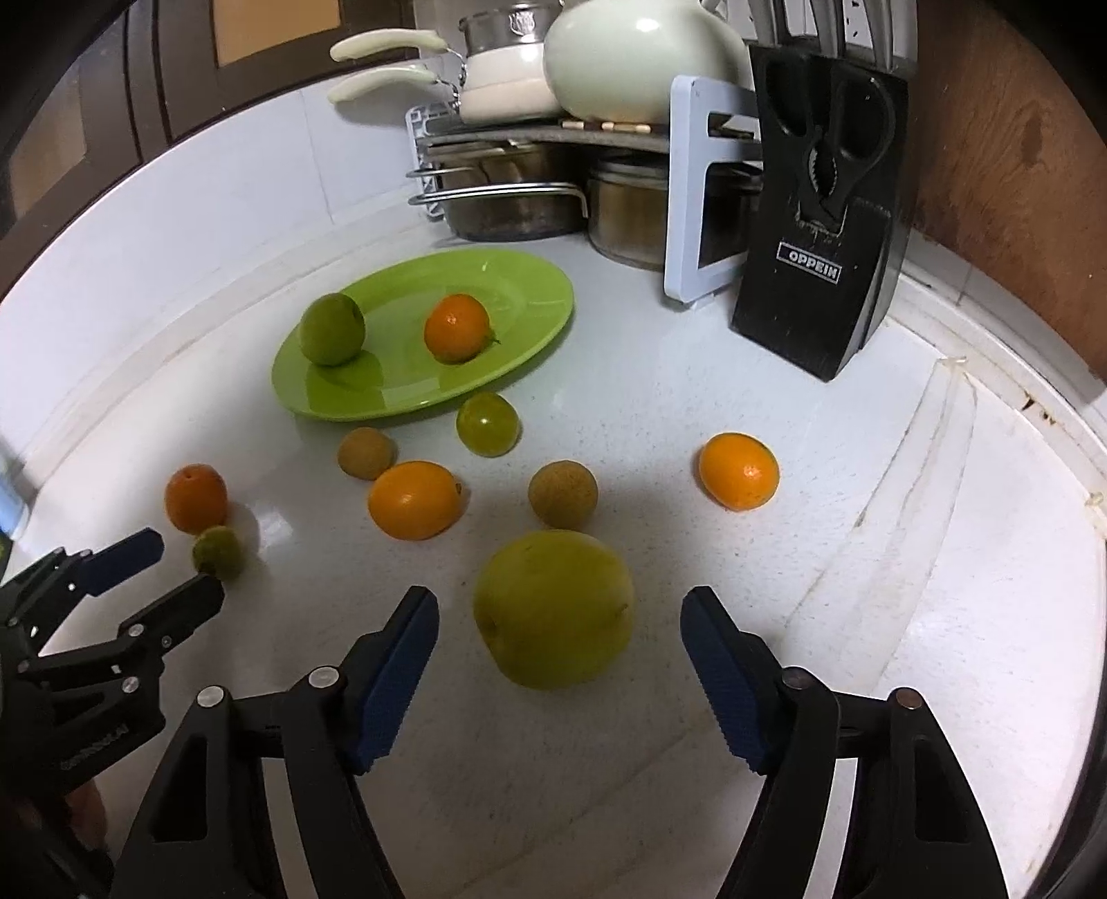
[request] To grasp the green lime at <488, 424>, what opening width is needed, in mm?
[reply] about 31 millimetres
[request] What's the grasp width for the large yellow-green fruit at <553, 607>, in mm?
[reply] about 48 millimetres
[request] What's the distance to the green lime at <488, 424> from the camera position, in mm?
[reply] about 190 millimetres
